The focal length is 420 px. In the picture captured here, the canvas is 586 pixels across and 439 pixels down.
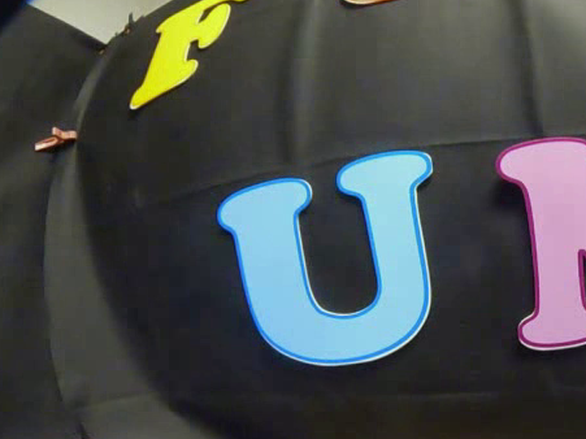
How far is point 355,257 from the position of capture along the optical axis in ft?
1.829

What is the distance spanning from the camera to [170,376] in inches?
28.64

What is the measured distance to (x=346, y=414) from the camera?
0.576 metres

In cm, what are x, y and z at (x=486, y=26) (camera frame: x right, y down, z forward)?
(22.7, -33.8, 51.5)

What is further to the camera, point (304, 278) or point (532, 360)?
point (304, 278)

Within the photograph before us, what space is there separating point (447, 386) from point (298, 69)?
595mm

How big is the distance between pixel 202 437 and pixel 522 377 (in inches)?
23.38

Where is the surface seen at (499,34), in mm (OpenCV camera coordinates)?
(243, -321, 504)

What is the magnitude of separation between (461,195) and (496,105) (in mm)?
148

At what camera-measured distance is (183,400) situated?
2.332 ft

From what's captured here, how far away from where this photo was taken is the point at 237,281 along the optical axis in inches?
25.55

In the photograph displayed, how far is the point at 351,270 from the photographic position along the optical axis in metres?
0.559

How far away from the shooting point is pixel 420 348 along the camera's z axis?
0.519 metres

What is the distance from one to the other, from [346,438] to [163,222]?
0.523 metres

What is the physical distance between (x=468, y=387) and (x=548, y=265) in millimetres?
225

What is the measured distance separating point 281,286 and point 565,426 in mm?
476

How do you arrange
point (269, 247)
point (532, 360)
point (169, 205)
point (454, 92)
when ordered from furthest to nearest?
point (169, 205), point (269, 247), point (454, 92), point (532, 360)

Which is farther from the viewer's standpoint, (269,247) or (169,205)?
(169,205)

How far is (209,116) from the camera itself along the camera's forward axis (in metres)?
0.716

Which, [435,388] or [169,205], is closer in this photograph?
[435,388]

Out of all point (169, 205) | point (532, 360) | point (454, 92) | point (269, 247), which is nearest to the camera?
point (532, 360)

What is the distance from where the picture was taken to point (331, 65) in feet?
2.030

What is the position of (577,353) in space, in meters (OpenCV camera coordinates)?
(0.357, 0.189, 0.410)
